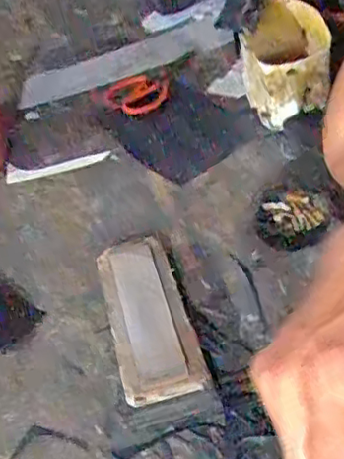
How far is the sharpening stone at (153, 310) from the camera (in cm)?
72.8
